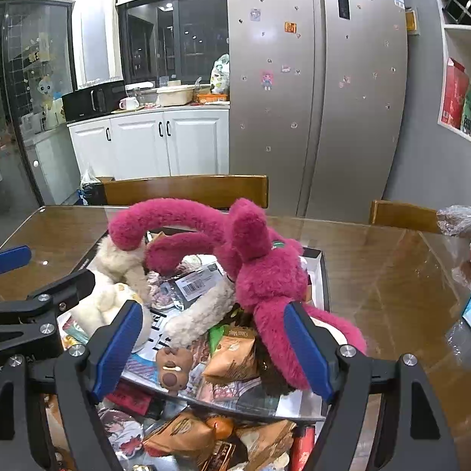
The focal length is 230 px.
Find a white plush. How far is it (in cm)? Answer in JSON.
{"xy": [208, 310], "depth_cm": 22.0}
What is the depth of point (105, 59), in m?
1.433
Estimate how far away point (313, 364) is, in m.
0.074
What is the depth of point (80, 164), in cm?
174.1
